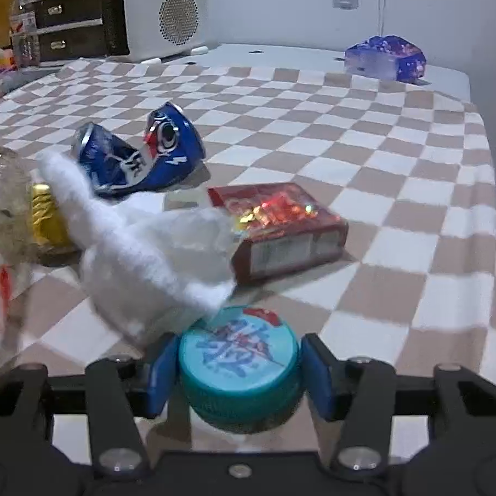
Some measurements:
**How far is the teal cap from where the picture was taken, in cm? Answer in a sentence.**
The z-distance from the camera to the teal cap is 12.3 cm.

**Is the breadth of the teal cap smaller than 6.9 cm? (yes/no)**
yes

